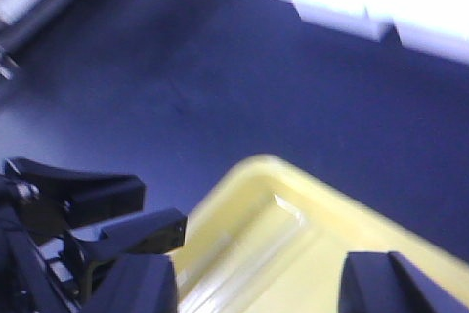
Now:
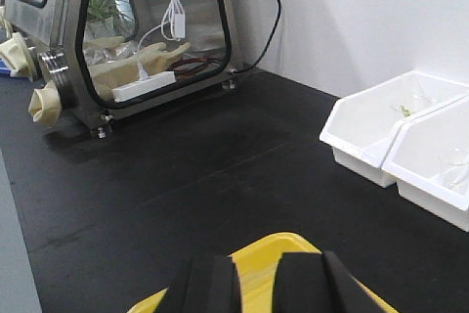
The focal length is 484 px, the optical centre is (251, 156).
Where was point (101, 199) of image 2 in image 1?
hidden
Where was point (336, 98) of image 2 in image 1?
out of view
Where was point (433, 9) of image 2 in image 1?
out of view
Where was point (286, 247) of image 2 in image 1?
[264, 181]
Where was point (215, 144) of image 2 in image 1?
[142, 42]
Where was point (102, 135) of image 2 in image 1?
[5, 72]
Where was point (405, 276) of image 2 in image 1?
[445, 178]
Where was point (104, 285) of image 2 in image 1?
hidden
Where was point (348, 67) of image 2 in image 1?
out of view
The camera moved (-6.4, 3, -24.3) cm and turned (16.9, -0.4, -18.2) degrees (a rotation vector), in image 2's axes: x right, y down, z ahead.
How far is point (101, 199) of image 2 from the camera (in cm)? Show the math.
In image 1: hidden, so can't triangulate
Estimated depth ≈ 93.0 cm
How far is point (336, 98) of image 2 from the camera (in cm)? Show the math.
In image 1: out of view, so can't triangulate
Estimated depth ≈ 118.0 cm
